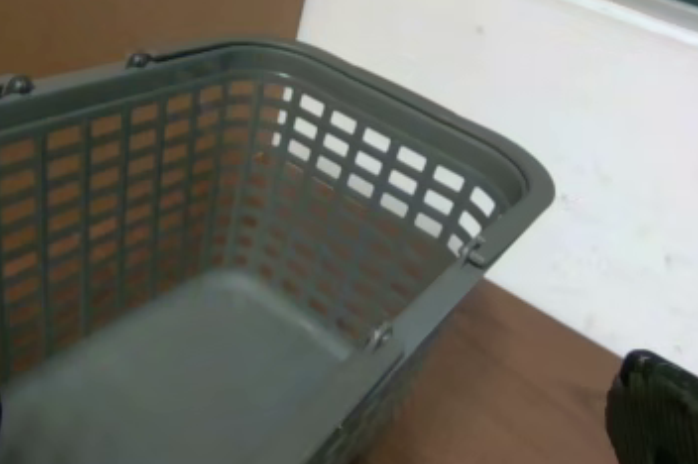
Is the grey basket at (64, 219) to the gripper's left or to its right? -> left
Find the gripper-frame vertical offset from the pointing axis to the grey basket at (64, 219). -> 18.0 centimeters down
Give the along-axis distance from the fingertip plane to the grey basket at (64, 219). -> 34.0 centimeters
